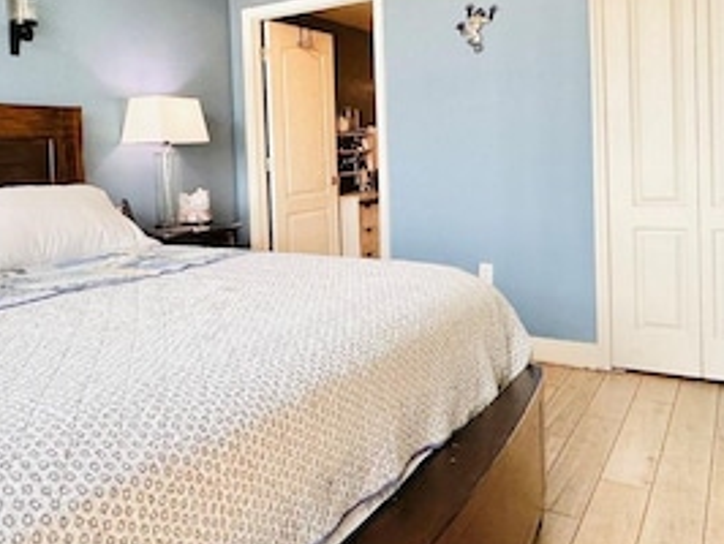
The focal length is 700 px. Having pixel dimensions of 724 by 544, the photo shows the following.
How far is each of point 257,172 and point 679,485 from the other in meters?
2.97

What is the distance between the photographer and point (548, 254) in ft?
13.0

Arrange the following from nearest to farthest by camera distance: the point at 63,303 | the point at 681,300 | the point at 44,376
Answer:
the point at 44,376
the point at 63,303
the point at 681,300

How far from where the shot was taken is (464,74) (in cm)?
398

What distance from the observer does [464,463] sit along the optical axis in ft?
5.56

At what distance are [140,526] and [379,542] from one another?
0.57 metres

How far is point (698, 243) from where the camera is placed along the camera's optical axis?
3645mm

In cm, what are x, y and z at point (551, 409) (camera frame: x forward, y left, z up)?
(336, -77, -56)

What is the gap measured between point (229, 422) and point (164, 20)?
348 cm

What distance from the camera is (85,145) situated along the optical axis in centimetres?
347

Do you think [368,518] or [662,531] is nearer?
[368,518]

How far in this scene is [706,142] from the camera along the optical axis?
354 centimetres

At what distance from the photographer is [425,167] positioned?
4.18m

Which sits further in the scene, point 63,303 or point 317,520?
point 63,303

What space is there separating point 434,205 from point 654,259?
3.70ft

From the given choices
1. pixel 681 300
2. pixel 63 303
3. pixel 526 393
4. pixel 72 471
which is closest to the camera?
pixel 72 471

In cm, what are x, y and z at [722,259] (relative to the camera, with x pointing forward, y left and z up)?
(362, -160, 10)

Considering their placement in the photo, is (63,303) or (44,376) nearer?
(44,376)

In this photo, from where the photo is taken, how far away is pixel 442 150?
4119mm

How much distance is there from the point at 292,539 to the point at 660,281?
118 inches

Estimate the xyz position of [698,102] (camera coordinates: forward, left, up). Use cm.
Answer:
(353, -150, 82)

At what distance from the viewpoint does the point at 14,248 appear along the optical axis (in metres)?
2.36

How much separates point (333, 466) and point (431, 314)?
2.03ft
